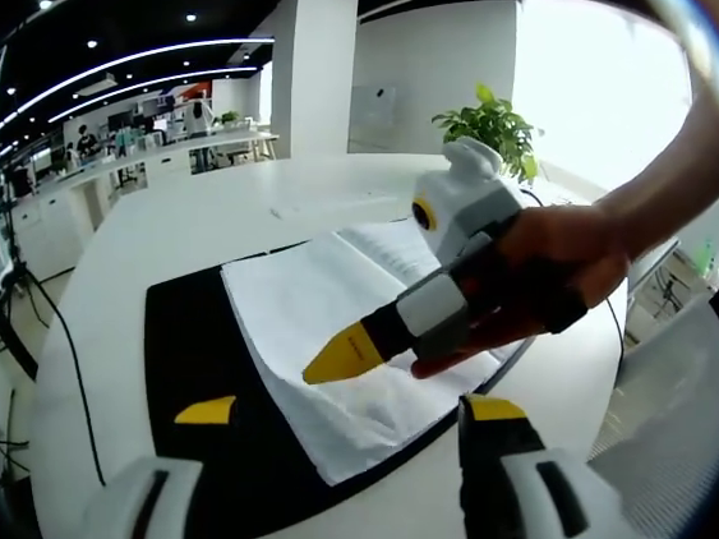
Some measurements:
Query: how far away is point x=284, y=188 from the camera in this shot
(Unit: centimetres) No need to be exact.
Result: 65 centimetres
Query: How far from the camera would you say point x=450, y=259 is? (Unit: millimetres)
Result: 189 millimetres
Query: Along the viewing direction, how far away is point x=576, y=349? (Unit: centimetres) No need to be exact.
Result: 24 centimetres
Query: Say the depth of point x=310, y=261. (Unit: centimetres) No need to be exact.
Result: 35 centimetres
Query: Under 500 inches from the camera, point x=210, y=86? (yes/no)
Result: yes
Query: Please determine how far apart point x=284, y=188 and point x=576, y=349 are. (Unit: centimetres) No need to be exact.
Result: 69 centimetres
